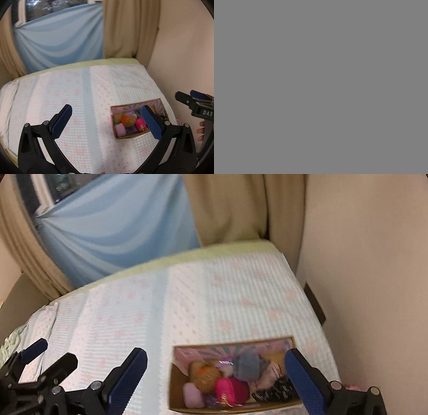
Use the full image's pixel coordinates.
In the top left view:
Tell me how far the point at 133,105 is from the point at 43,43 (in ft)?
3.27

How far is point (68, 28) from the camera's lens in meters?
0.59

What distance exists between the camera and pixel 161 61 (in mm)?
589

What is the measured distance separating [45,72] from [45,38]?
0.37 m

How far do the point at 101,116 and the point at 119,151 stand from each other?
0.698 ft

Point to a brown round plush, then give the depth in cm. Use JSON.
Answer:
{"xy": [130, 120], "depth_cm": 32.6}

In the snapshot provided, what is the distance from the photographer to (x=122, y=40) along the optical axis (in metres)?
0.65

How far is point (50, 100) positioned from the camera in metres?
0.46

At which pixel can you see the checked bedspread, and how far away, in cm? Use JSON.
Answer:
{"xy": [83, 101], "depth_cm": 47.4}

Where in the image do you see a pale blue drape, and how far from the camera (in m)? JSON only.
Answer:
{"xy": [60, 40], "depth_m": 0.649}

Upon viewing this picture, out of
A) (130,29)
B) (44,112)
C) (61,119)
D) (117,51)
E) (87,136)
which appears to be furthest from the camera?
(117,51)

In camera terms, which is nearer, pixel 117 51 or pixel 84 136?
pixel 84 136

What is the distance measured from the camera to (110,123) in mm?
394

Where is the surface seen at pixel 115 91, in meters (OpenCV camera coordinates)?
(0.057, 0.041, 0.529)

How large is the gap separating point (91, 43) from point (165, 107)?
90.0 centimetres

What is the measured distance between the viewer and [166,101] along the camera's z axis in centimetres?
46.0

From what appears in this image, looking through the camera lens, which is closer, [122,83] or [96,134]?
[96,134]

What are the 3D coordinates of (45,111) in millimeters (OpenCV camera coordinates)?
(-397, 167, 399)

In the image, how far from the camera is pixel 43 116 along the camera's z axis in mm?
374

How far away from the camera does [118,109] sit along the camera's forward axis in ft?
1.20

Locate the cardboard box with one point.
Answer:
(128, 136)
